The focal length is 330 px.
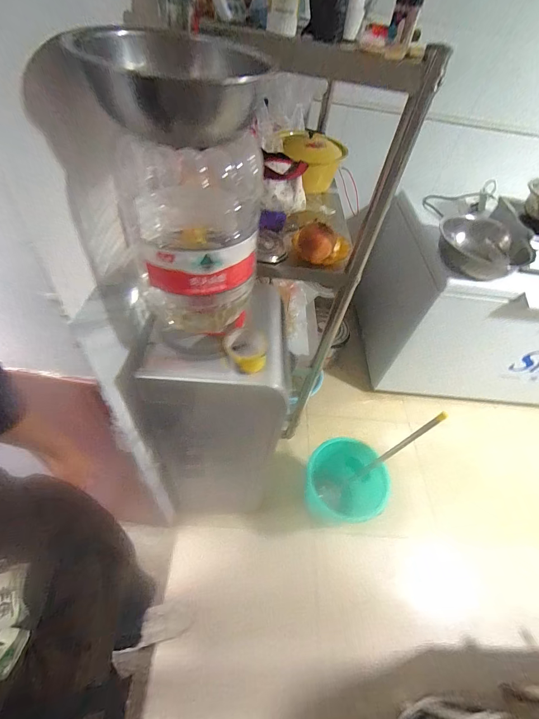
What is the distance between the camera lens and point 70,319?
494 mm

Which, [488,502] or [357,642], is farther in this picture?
[488,502]

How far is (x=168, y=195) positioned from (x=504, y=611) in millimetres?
1925

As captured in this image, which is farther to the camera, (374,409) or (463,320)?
(374,409)

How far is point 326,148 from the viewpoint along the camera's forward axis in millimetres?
1044

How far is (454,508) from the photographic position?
5.579 feet

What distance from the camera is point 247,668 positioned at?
45.88 inches

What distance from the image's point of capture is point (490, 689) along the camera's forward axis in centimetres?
113.4

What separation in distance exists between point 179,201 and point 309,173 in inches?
23.47

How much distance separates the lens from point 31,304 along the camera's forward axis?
18.33 inches

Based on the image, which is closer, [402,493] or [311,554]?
[311,554]

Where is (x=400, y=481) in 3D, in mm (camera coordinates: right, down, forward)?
(735, 685, 1839)

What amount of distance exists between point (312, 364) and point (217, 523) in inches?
32.45

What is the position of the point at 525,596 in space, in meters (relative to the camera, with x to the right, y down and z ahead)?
(1.087, 1.009, 1.387)

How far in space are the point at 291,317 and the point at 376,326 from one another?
897mm

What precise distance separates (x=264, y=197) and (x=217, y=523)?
4.273 ft

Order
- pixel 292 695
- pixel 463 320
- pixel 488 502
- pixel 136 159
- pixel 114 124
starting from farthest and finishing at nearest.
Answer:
pixel 488 502 → pixel 463 320 → pixel 292 695 → pixel 136 159 → pixel 114 124

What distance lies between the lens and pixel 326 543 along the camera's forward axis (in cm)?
142.8

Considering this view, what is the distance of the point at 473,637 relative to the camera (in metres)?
1.291

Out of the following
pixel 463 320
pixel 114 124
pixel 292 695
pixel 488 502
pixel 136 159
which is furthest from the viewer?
pixel 488 502

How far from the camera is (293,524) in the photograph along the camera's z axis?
1479 millimetres

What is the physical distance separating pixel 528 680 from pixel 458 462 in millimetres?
898

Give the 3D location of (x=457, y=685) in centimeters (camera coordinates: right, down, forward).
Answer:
(67.0, 116.0, 116.2)
